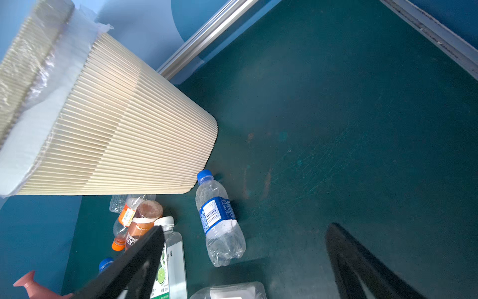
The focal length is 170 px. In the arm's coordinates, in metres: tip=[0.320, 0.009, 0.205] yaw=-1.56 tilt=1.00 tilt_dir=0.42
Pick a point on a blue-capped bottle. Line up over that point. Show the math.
Blue-capped bottle: at (219, 220)
Spot straight below the gripper: (308, 222)
Gap right in the image ≈ -0.125 m
Gap up in the image ≈ 0.003 m
Image right, in the arm's axes = (cos(yaw), sin(yaw)) = (cos(-1.56), sin(-1.56)) = (0.011, -1.000)
Image up, in the arm's axes = (-sin(yaw), cos(yaw)) = (1.000, 0.011)
Move = gap right × image right + gap up × image up = -0.125 × (0.011, -1.000) + 0.003 × (1.000, 0.011) = (0.002, 0.125) m
Goal = tip + move = (0.320, 0.009) + (0.002, 0.125) = (0.322, 0.134) m
Length of the move = √(0.002² + 0.125²) = 0.125 m
Lined up already (within 0.02 m)? 0.125 ≥ 0.02, so no
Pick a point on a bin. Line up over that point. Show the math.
Bin: at (116, 129)
Spot straight below the gripper: (308, 222)
Gap right in the image ≈ -0.191 m
Gap up in the image ≈ 0.110 m
Image right, in the arm's axes = (cos(yaw), sin(yaw)) = (cos(-1.56), sin(-1.56)) = (0.011, -1.000)
Image up, in the arm's axes = (-sin(yaw), cos(yaw)) = (1.000, 0.011)
Move = gap right × image right + gap up × image up = -0.191 × (0.011, -1.000) + 0.110 × (1.000, 0.011) = (0.108, 0.192) m
Goal = tip + move = (0.320, 0.009) + (0.108, 0.192) = (0.428, 0.201) m
Length of the move = √(0.108² + 0.192²) = 0.220 m
Lined up already (within 0.02 m)? 0.220 ≥ 0.02, so no
